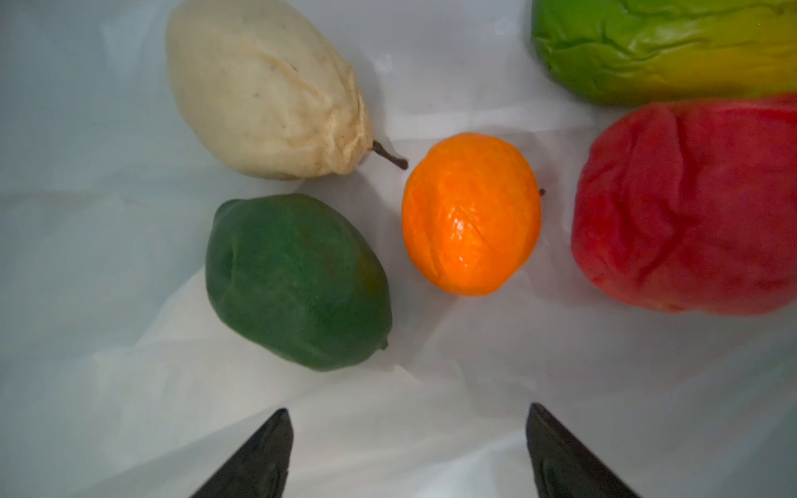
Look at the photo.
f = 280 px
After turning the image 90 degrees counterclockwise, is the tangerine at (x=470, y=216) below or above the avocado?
Above.

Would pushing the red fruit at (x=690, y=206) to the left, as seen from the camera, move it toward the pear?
Yes.

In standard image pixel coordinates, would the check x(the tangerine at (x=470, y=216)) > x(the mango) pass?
No.

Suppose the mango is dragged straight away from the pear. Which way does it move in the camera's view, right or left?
Right.

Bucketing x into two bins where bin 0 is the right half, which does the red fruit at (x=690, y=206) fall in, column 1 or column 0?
Column 0.

